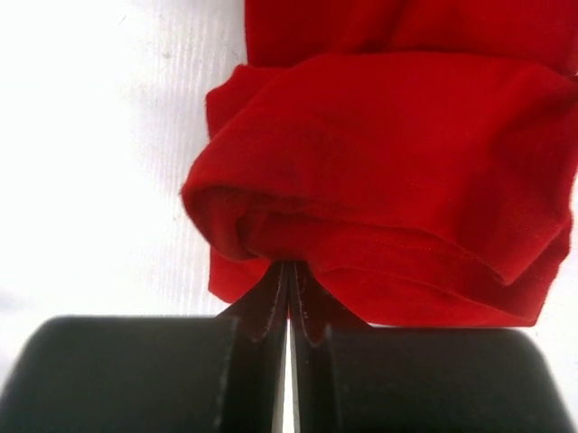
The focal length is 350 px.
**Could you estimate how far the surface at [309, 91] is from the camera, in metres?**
0.100 metres

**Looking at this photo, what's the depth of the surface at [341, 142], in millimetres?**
104 millimetres

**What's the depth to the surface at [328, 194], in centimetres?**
10.8 centimetres

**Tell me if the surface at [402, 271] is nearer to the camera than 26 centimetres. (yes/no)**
yes

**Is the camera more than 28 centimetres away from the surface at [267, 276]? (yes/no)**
no

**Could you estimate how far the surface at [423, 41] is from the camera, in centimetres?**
12.1 centimetres

